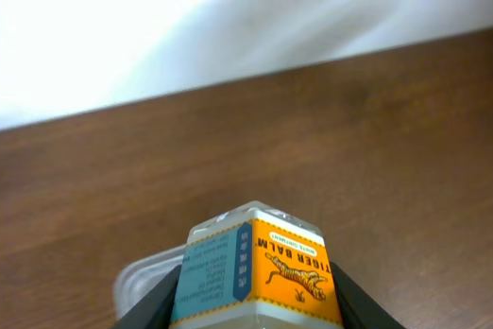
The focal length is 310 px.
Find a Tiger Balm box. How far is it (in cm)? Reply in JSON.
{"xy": [256, 288], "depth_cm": 6.4}
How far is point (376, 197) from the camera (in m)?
0.39
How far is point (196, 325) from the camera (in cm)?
6.4
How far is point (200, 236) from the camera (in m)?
0.09
